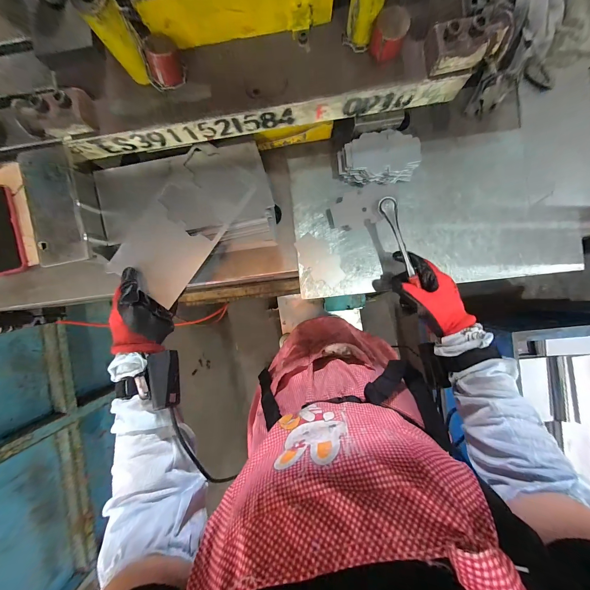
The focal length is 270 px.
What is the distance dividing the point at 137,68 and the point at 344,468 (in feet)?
1.660

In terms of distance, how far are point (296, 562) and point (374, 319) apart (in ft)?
4.120

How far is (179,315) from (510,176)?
133.4cm

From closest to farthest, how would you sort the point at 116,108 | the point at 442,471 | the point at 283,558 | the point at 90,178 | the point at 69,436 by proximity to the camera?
the point at 283,558 < the point at 442,471 < the point at 116,108 < the point at 90,178 < the point at 69,436

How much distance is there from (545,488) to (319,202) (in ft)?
1.555

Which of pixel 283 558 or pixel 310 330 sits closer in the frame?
pixel 283 558

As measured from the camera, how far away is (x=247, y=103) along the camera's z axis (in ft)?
1.202

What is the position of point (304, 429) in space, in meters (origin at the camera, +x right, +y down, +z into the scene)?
(0.010, 0.144, 0.285)

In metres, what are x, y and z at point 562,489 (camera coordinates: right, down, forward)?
(0.267, 0.195, 0.266)

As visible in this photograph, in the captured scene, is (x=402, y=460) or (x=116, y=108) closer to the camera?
(x=402, y=460)

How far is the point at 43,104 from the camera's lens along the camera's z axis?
33.7cm

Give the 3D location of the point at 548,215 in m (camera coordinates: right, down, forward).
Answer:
(0.451, -0.142, 0.472)

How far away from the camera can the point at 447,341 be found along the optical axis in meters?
0.369

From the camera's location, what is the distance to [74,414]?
3.205ft

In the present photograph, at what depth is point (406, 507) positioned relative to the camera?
17.3cm

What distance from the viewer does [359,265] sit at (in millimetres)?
488

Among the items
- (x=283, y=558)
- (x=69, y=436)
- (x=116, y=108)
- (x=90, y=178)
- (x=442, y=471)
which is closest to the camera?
(x=283, y=558)

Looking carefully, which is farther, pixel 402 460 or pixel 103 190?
pixel 103 190

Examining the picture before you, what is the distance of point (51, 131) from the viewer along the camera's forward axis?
0.364 metres

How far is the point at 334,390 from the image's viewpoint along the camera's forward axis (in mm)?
393

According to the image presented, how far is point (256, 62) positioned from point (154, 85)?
14.1cm

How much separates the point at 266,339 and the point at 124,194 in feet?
3.362

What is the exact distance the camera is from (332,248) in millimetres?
487
